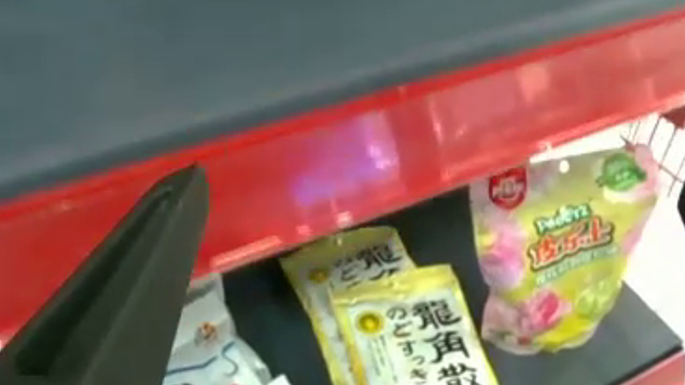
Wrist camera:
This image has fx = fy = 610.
In terms of distance from the camera, does the shelf at pixel x=364, y=150 exceed the surface at x=94, y=369? Return JSON.
=> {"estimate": true}
From where this photo was taken, how far away is the surface at x=525, y=71? Answer in centimeters. Return JSON.
=> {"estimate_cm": 21.9}
How far into the scene is the surface at x=161, y=79, counting from the camera? Answer in centimeters. Return JSON.
=> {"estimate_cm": 21.8}
Give an estimate of the distance between the shelf at pixel x=364, y=150 and the surface at x=43, y=178. Answer in centimeters. Return JSON.
=> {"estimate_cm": 9.6}
which one is more distant the surface at x=159, y=243 or the surface at x=314, y=290
Return JSON.
=> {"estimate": "surface at x=314, y=290"}
Which of the surface at x=43, y=178 and the surface at x=521, y=176 is at the front, depth-wise? Return JSON.
=> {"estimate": "surface at x=43, y=178"}
How far apart, point to point, are the surface at x=94, y=369 and the surface at x=525, y=71? Answer in centimeters. Return JSON.
=> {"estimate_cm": 18.1}
